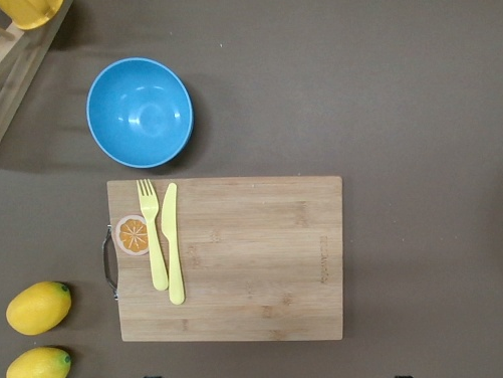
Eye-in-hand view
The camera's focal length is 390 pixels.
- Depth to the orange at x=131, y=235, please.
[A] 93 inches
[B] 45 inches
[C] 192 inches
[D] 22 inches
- D
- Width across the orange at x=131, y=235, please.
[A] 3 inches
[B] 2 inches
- B
